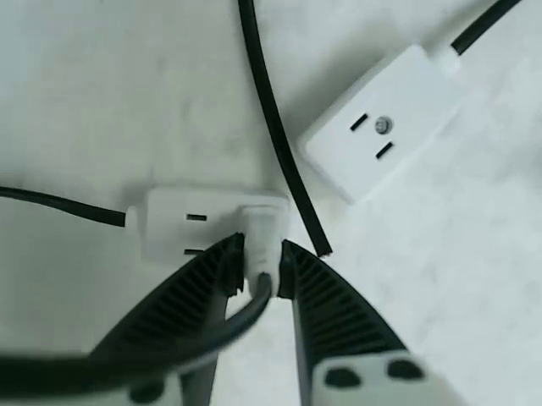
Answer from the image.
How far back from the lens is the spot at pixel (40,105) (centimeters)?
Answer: 14.1 cm
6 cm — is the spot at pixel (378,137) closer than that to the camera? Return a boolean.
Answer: false
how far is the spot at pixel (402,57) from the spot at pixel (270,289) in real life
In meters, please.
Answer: 0.082 m
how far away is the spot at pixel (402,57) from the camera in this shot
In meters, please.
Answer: 0.119 m
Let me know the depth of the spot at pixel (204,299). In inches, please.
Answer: 4.1 in
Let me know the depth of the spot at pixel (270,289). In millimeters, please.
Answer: 118 mm
